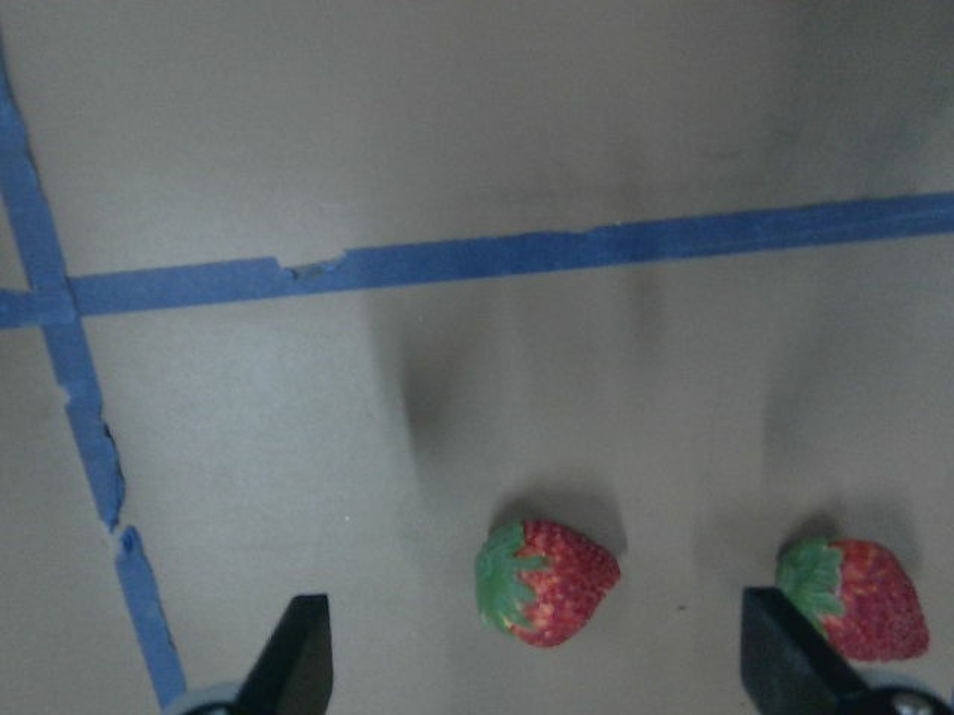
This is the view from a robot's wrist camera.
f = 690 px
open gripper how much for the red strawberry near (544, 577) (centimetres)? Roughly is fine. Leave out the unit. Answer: 3
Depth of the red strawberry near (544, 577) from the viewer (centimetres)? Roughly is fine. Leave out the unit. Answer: 17
